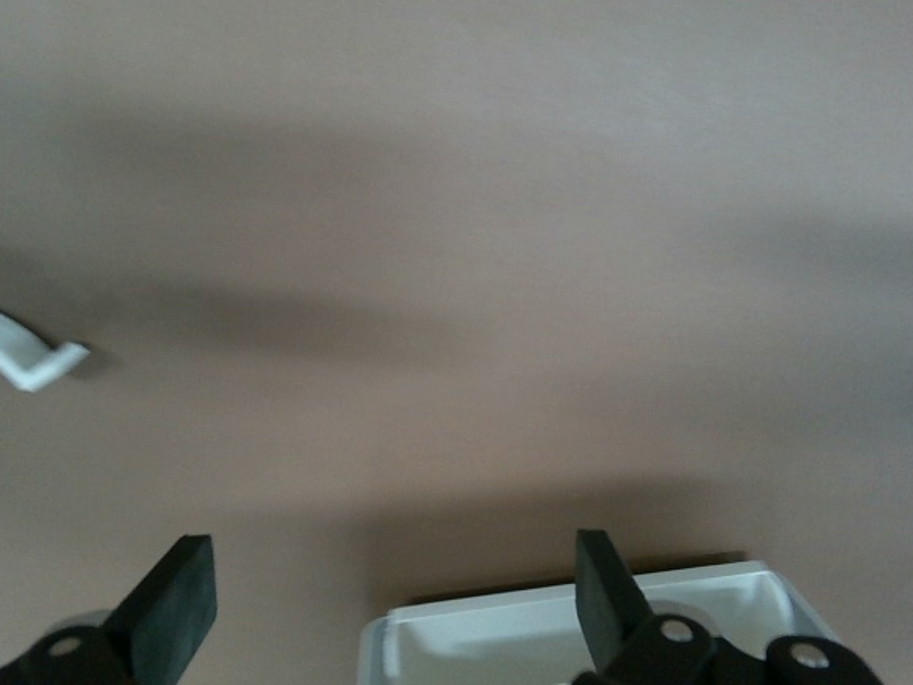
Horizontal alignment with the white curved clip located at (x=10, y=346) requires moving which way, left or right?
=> left
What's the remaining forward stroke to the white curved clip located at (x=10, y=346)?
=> 6.0 in
